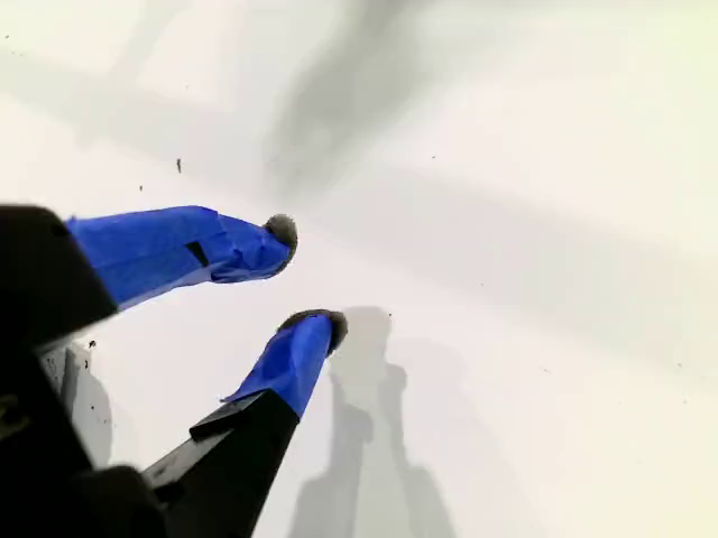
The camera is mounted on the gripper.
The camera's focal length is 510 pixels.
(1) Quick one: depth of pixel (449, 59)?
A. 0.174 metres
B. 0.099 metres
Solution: A.
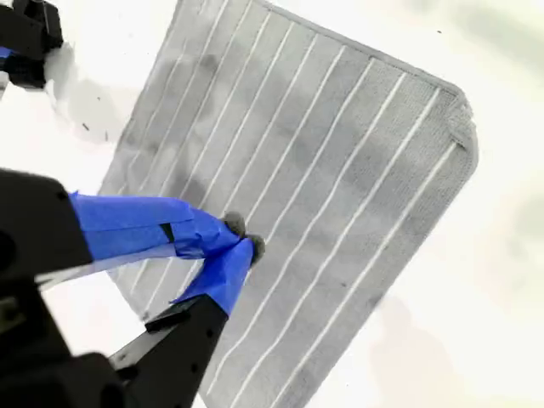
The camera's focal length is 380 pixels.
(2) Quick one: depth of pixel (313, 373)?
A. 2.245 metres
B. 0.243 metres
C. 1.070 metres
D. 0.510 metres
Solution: B.
